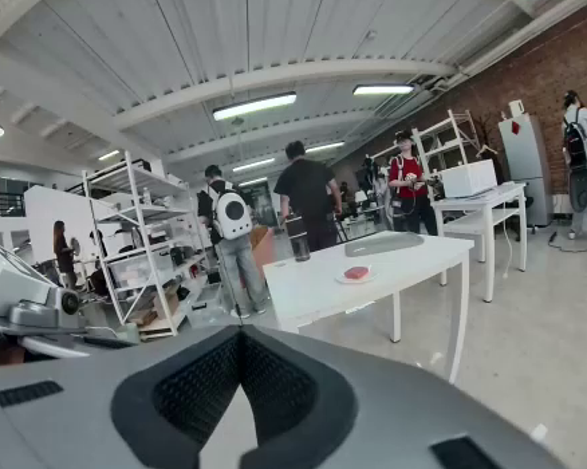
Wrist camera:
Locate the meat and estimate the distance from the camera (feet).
(358, 272), 2.2 ft
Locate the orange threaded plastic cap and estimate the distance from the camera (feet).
can't see any orange threaded plastic cap
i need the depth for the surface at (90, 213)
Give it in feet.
4.5
